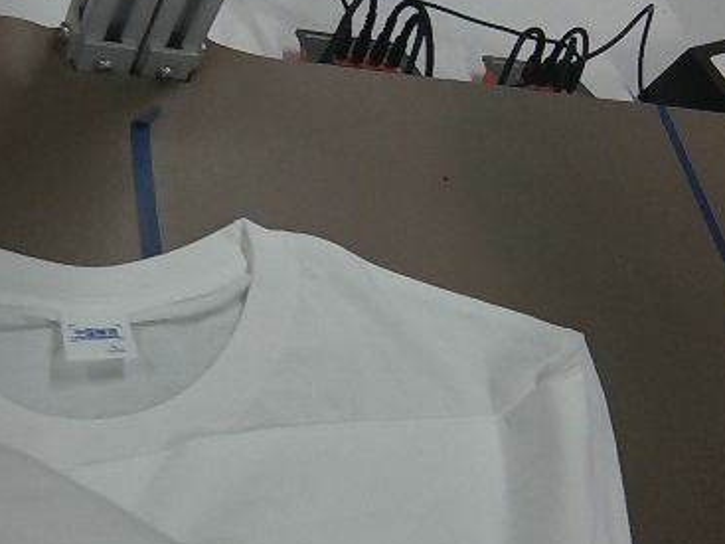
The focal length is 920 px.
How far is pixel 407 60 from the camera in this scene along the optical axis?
27.86 inches

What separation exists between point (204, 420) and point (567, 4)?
2.137 ft

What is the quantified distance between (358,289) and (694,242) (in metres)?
0.272

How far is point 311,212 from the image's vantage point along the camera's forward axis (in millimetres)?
491

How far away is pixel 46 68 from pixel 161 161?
7.5 centimetres

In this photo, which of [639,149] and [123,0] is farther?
[639,149]

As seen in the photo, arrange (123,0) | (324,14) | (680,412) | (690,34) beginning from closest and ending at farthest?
(123,0) < (680,412) < (324,14) < (690,34)

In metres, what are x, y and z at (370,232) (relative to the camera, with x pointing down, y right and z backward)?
(-0.022, 0.004, -0.503)

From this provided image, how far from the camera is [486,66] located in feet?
2.504

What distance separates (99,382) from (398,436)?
0.474ft

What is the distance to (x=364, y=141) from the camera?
535 millimetres

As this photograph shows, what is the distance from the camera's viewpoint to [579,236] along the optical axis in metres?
0.578

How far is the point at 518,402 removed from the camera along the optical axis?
1.607 feet

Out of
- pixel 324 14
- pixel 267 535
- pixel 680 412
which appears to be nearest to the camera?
pixel 267 535

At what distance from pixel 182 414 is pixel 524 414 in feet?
0.611

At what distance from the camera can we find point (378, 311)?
0.476m

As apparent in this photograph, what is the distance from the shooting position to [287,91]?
1.728 feet

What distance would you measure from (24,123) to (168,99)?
79 mm

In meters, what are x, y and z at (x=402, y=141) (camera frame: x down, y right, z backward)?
(-0.078, 0.023, -0.550)

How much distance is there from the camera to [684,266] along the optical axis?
0.610 meters

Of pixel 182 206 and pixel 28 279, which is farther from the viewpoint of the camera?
pixel 182 206

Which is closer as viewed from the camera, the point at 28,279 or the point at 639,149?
the point at 28,279

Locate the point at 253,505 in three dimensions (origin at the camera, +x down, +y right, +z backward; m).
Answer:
(0.100, -0.047, -0.393)
